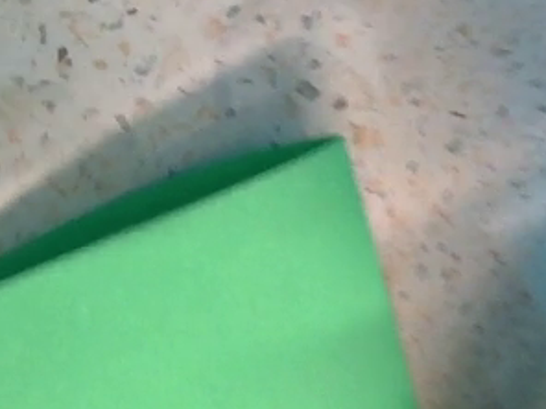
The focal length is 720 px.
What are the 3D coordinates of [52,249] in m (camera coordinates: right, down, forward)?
(-0.037, 0.008, 0.128)

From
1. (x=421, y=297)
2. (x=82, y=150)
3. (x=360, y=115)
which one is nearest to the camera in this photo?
(x=82, y=150)

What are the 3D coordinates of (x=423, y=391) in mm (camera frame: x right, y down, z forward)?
(39, 48, 179)

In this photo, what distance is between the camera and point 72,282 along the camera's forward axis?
12.8 cm

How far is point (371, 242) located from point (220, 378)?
0.042 metres

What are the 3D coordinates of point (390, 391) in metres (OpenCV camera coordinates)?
(0.028, 0.045, 0.167)

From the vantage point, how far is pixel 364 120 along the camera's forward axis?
149 mm

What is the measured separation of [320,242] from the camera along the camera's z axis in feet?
0.475

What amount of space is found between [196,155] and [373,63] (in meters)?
0.041

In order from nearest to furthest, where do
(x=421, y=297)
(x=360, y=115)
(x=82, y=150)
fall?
(x=82, y=150) < (x=360, y=115) < (x=421, y=297)

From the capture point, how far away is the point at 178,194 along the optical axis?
5.29 inches

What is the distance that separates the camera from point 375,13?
0.144 m

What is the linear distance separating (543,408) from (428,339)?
5.7cm

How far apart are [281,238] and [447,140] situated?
4.7cm

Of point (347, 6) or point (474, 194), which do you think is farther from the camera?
point (474, 194)

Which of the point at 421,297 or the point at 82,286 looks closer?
the point at 82,286

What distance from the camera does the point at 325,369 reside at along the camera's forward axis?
0.514 feet

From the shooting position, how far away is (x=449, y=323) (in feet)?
0.578

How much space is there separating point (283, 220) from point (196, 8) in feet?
0.134

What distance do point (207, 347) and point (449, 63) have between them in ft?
0.257

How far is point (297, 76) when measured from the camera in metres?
0.141

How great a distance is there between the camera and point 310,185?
140mm

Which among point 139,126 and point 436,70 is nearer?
point 139,126
